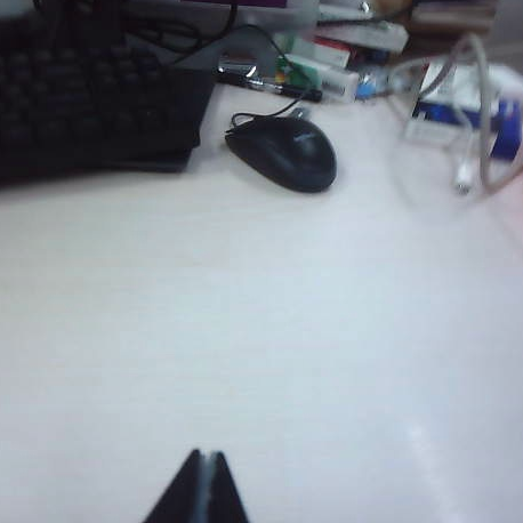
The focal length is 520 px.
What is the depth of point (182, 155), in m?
0.41
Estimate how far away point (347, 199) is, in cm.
39.8
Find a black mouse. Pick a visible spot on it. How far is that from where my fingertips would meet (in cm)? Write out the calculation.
Where the fingertips would meet: at (206, 458), depth ≈ 9.5 cm
Black mouse: at (289, 151), depth ≈ 39.1 cm
Forward = object depth - fingertip depth = 39.1 - 9.5 = 29.6 cm
Right of the fingertips ≈ 3.3 cm
Down from the fingertips ≈ -11.3 cm
Straight-line distance = sqrt(forward^2 + right^2 + down^2) = sqrt(29.6^2 + 3.3^2 + (-11.3)^2) = 31.9 cm
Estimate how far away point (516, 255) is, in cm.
35.1
